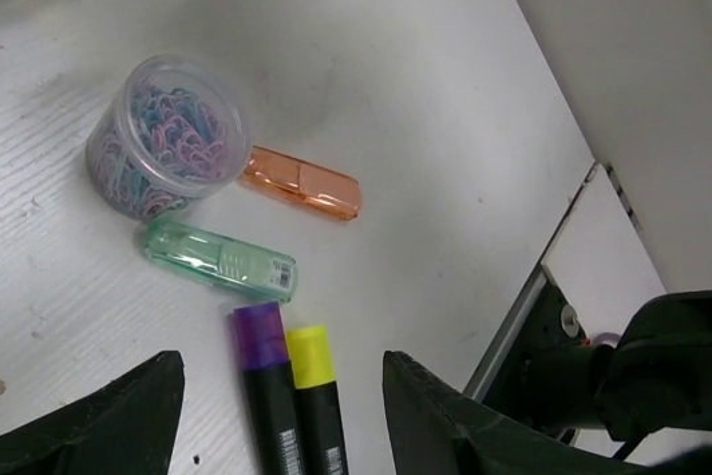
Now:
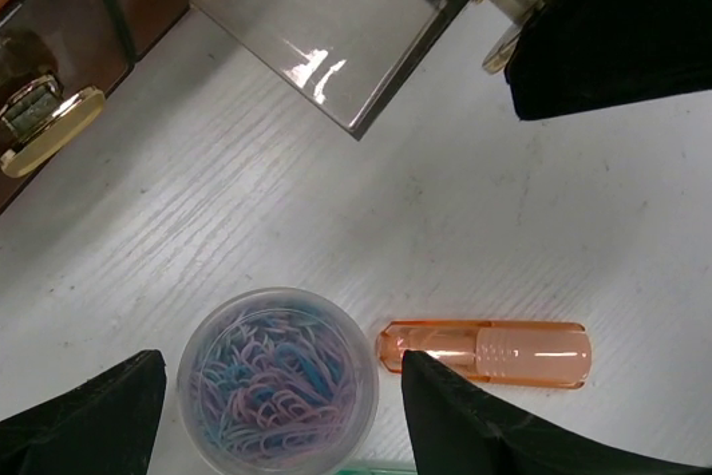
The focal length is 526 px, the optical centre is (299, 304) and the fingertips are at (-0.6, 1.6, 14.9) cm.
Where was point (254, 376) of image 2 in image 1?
[168, 119]
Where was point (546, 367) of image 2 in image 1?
[337, 200]
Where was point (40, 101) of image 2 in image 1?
out of view
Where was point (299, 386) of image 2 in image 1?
[192, 130]
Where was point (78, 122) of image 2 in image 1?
out of view
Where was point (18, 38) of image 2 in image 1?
out of view
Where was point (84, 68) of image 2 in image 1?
out of view
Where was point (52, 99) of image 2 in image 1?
out of view
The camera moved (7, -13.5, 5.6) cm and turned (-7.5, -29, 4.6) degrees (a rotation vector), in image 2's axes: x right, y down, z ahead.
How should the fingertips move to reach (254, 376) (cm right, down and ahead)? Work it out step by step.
Same point in image 1: (168, 119)
Lens distortion: small
With the camera's turn undone = (168, 119) rotated by (7.5, 29, -4.6) degrees = (422, 38)
Disparity in y = 38 - 376 = -338 px
Pixels from centre = 38 - 304 = -266 px
Depth = (focal length * move down - pixels from centre * move ahead) / disparity = (526 * (-13.5) - (-266) * 5.6) / (-338) = (-7101 - (-1489.6)) / (-338) = -5611.4 / (-338) = 16.6 cm
Right of the camera = (x - centre x) * depth / focal length = (254 - 299) * 16.6 / 526 = -1.4 cm
Down from the camera = (y - centre y) * depth / focal length = (376 - 304) * 16.6 / 526 = 2.3 cm
Offset = (right, down, depth) - fingertips = (-1.4, 2.3, 16.6) - (-0.6, 1.6, 14.9) = (-0.8, 0.7, 1.7) cm
If I closed now, would that point be between the fingertips? maybe
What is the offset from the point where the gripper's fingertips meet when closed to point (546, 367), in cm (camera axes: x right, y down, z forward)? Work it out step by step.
Same point in image 1: (337, 200)
Lens distortion: small
With the camera's turn undone = (337, 200) rotated by (7.5, 29, -4.6) degrees = (636, 81)
Disparity in y = 81 - 367 = -286 px
Pixels from centre = 81 - 304 = -223 px
Depth = (focal length * move down - pixels from centre * move ahead) / disparity = (526 * (-13.5) - (-223) * 5.6) / (-286) = (-7101 - (-1248.8)) / (-286) = -5852.2 / (-286) = 20.5 cm
Right of the camera = (x - centre x) * depth / focal length = (546 - 299) * 20.5 / 526 = 9.6 cm
Down from the camera = (y - centre y) * depth / focal length = (367 - 304) * 20.5 / 526 = 2.5 cm
Offset = (right, down, depth) - fingertips = (9.6, 2.5, 20.5) - (-0.6, 1.6, 14.9) = (10.2, 0.9, 5.6) cm
If I closed now, would that point be between the fingertips? no
